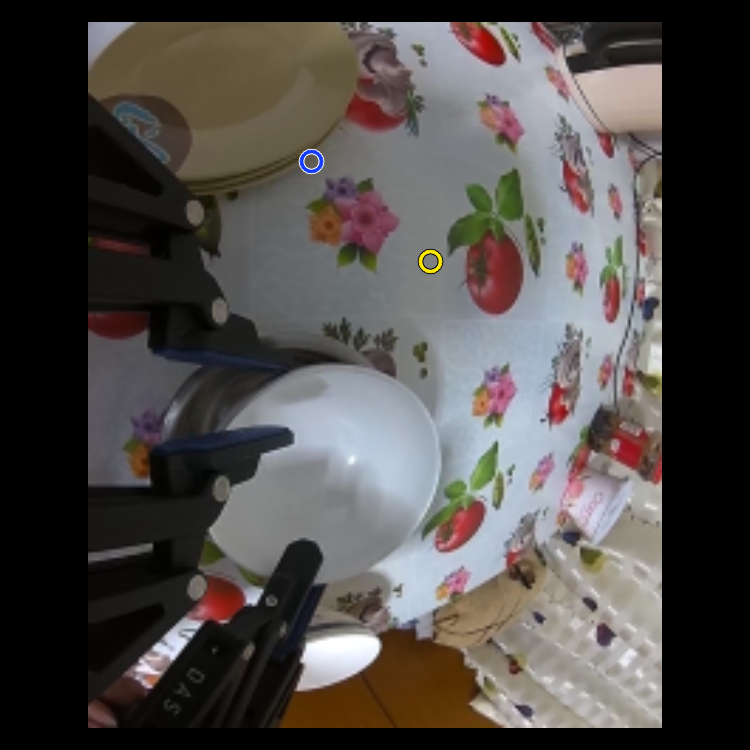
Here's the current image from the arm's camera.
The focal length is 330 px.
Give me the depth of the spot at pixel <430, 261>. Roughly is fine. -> 21cm
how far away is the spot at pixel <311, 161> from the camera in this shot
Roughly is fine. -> 15cm
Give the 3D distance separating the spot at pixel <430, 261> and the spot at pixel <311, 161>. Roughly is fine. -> 10cm
